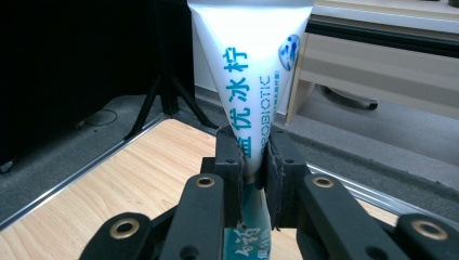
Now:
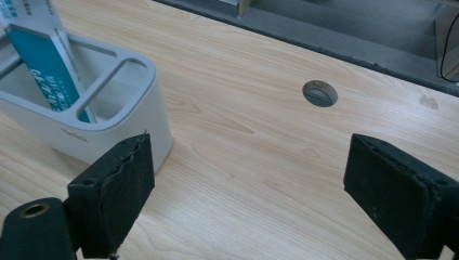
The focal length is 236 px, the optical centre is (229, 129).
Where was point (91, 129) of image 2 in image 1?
out of view
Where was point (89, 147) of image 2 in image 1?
out of view
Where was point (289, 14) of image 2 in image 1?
[335, 123]
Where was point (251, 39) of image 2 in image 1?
hidden
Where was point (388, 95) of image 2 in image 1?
out of view
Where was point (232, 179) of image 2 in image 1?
out of view
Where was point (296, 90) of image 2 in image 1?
out of view
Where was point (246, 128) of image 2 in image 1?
out of view
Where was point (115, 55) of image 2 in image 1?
out of view
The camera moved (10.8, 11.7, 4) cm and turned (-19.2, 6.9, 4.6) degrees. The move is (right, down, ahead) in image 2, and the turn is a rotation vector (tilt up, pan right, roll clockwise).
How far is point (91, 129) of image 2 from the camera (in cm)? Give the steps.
Same point in image 1: out of view, so can't triangulate
Depth: about 15.5 cm
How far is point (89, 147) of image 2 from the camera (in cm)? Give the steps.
Same point in image 1: out of view, so can't triangulate
Depth: about 18.7 cm
